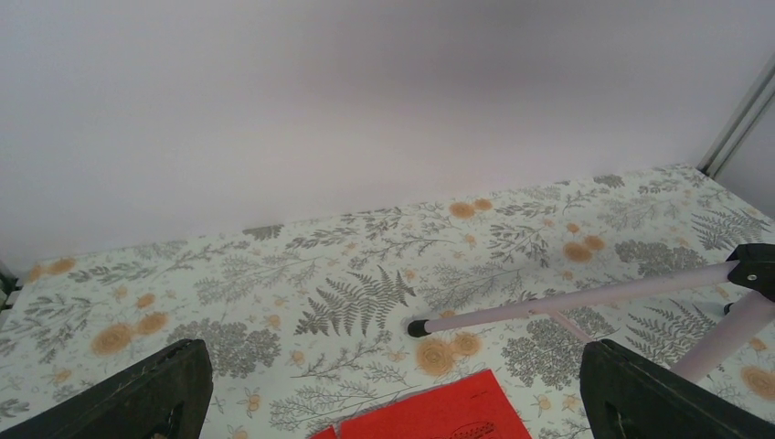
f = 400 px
To center on the red page near <463, 411>, the arm must translate right.
From where the picture was taken, the red page near <463, 411> is about 16 inches away.
In the photo, the stand leg near <749, 317> is found to the right of the gripper.
From the wrist cam's viewpoint, getting the tool on the red page near <463, 411> means going down.
